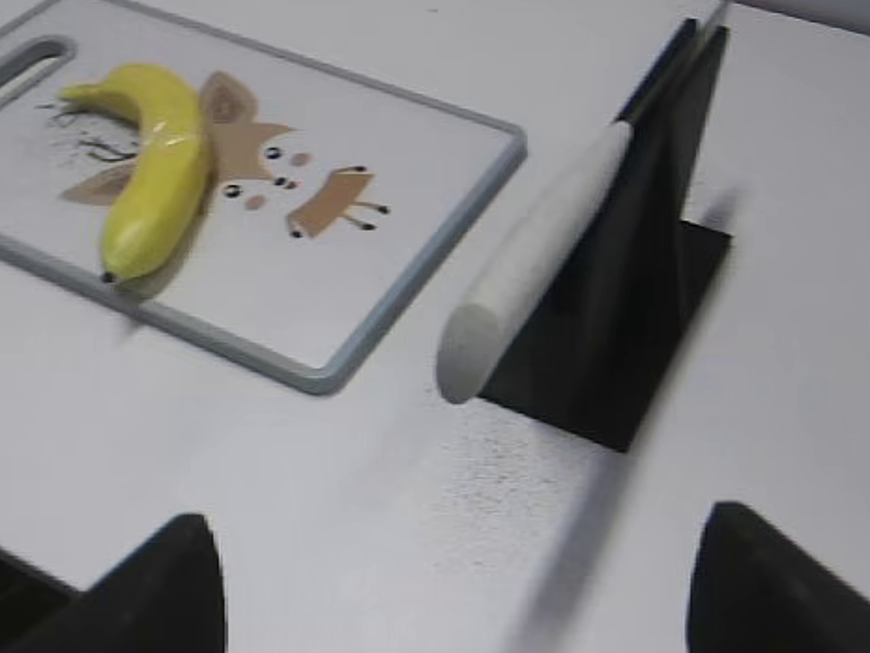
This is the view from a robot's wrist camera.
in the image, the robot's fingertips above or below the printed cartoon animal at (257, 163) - Below.
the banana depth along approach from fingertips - 35.2 cm.
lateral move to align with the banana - Left by 14.4 cm.
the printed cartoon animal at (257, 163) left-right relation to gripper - Left.
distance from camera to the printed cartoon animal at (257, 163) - 52.0 cm.
